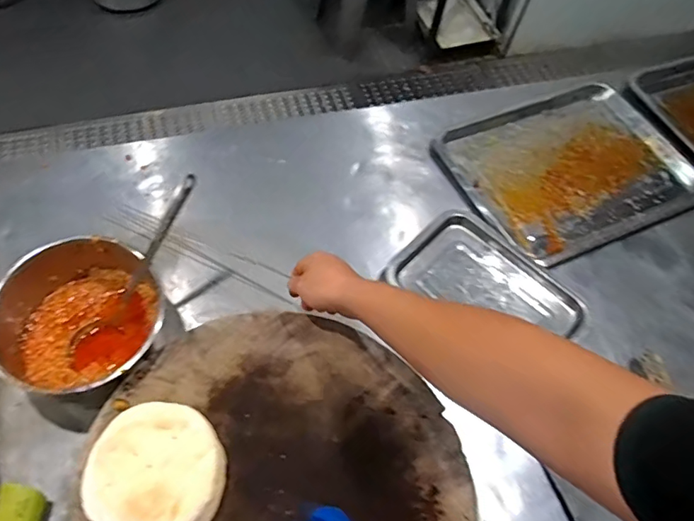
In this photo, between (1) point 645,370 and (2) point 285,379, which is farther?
(1) point 645,370

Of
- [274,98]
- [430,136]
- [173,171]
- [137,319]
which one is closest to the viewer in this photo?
[137,319]

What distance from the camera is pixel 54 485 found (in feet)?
1.854

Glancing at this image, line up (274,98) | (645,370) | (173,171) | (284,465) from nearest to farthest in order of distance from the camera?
(284,465) < (645,370) < (173,171) < (274,98)

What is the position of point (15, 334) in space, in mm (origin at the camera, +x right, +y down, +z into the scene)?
(-405, 90, 605)

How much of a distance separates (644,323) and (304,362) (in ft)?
1.659

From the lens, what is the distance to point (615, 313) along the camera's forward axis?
0.783 meters

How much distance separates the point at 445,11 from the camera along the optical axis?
2046 millimetres

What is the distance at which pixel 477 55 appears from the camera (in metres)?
2.302

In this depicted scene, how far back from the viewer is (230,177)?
2.759 feet

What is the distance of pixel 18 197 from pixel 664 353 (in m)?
0.968

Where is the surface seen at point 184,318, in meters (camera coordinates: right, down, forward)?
(-0.227, 0.080, 0.707)

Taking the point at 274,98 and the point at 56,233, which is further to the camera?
the point at 274,98

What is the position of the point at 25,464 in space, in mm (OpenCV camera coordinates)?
(-370, 235, 571)

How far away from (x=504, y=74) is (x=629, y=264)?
1746 millimetres

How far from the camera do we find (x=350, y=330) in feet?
2.078

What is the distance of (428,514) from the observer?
54.4cm

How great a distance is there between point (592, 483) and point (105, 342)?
1.819ft

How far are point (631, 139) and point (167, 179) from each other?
32.16 inches

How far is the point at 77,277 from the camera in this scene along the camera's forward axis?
661 millimetres

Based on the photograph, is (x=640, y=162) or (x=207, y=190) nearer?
(x=207, y=190)

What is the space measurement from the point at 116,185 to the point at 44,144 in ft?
4.113

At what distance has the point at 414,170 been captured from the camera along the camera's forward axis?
875 millimetres
